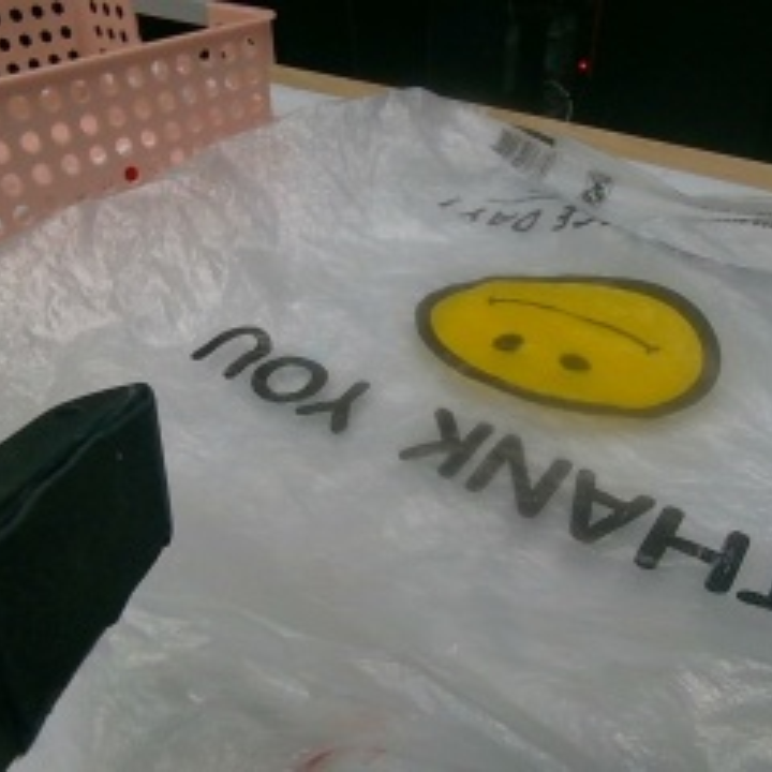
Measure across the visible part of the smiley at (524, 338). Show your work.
Physical size ≈ 11.4 cm
Endpoints: (420, 330), (715, 355)
Size in the image = sqrt((715 - 420)^2 + (355 - 330)^2) = 296 px
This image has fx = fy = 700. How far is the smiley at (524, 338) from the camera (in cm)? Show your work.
Depth = focal length * physical size / size in the image = 700 * 11.4 / 296 = 27.0 cm
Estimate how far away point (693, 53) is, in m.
1.66
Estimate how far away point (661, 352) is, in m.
0.27
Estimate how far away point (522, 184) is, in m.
0.39
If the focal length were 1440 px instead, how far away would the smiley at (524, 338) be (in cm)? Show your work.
Depth = focal length * physical size / size in the image = 1440 * 11.4 / 296 = 55.5 cm
